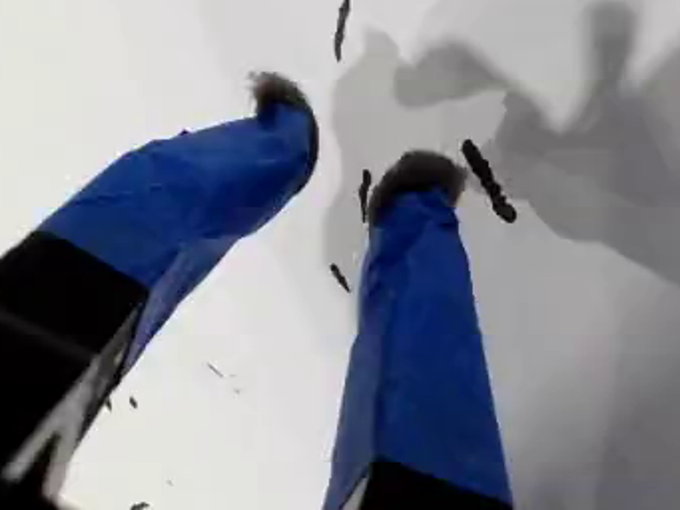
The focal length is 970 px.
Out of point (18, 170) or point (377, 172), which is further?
point (18, 170)

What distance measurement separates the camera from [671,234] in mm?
164

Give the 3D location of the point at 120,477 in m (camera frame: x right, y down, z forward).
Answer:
(-0.058, 0.059, 0.262)

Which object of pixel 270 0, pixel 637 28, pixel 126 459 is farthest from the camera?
pixel 126 459

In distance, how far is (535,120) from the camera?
17.5cm

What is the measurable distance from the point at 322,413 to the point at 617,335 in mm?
72

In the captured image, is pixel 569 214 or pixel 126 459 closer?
pixel 569 214

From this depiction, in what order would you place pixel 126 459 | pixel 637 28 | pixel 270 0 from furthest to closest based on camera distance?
pixel 126 459 > pixel 270 0 > pixel 637 28

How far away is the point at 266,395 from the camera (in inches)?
8.90

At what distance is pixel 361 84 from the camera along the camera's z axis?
0.195 meters

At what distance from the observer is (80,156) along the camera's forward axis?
24.6cm

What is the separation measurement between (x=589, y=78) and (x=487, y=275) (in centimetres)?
4.2

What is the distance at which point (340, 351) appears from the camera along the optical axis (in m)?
0.211

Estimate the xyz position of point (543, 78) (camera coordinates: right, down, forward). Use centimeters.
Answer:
(3.6, -3.1, 17.3)

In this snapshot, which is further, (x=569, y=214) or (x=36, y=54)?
(x=36, y=54)

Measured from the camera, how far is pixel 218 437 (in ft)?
0.780

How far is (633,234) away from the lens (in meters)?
0.168

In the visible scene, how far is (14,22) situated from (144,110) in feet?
0.157

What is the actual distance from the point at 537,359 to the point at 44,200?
0.458 feet

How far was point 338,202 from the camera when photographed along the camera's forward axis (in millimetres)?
204

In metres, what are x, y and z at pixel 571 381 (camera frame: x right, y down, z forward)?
(0.043, 0.024, 0.181)

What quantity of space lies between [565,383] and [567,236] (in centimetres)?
2.8

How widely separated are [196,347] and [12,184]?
0.235 ft
